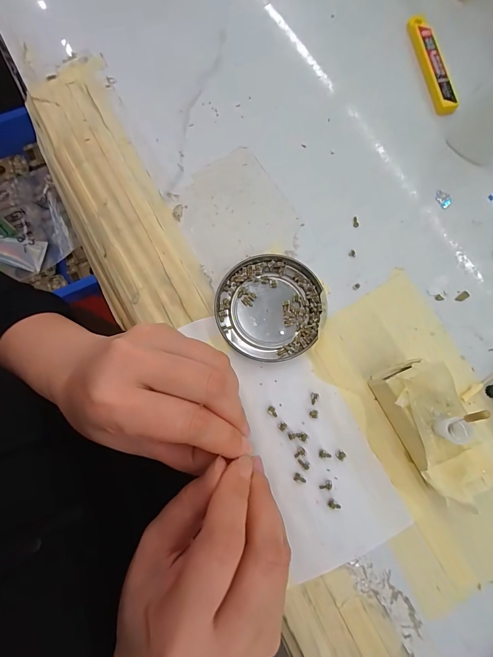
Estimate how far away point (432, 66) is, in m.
0.28
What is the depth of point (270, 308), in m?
0.24
